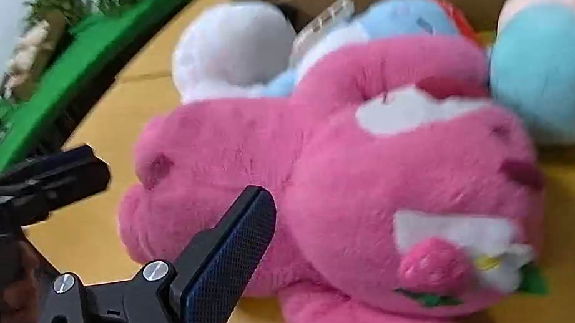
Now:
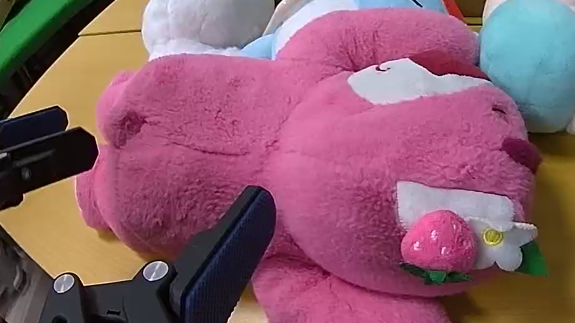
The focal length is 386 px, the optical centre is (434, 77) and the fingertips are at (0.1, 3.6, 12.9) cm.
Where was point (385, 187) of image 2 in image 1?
[383, 217]
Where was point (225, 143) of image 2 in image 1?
[244, 180]
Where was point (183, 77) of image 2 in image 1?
[205, 120]
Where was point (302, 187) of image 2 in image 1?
[311, 218]
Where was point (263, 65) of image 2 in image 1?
[279, 103]
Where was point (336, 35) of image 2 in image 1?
[344, 70]
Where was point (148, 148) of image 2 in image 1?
[176, 188]
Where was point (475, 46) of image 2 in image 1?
[484, 65]
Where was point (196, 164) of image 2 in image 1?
[220, 201]
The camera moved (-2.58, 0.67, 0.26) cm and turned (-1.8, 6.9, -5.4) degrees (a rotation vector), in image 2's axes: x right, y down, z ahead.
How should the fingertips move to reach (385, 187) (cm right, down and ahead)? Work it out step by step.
In image 1: (383, 217)
Lens distortion: small
Corrected for the turn = (383, 217) rotated by (1.8, -6.9, 5.4) degrees = (323, 199)
Shift in x = 323 - 385 = -62 px
Pixels from centre = 323 - 434 = -111 px
Depth = (focal length · move right - pixels from centre · move ahead) / shift = (386 · (-2.58) - (-111) · 0.26) / (-62) = (-995.88 - (-28.86)) / (-62) = -967.02 / (-62) = 15.6 cm
Right of the camera ≈ -2.1 cm
Down from the camera ≈ 4.6 cm
Offset = (right, down, depth) - fingertips = (-2.1, 4.6, 15.6) - (0.1, 3.6, 12.9) = (-2.2, 1.0, 2.7) cm
Between the fingers? no
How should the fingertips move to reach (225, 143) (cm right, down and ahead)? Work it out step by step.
In image 1: (244, 180)
Lens distortion: large, but it mostly cancels out here
Corrected for the turn = (244, 180) rotated by (1.8, -6.9, 5.4) degrees = (175, 152)
Shift in x = 175 - 225 = -50 px
Pixels from centre = 175 - 434 = -259 px
Depth = (focal length · move right - pixels from centre · move ahead) / shift = (386 · (-2.58) - (-259) · 0.26) / (-50) = (-995.88 - (-67.34)) / (-50) = -928.54 / (-50) = 18.6 cm
Right of the camera ≈ -11.4 cm
Down from the camera ≈ 3.6 cm
Offset = (right, down, depth) - fingertips = (-11.4, 3.6, 18.6) - (0.1, 3.6, 12.9) = (-11.5, 0.0, 5.7) cm
Between the fingers? no
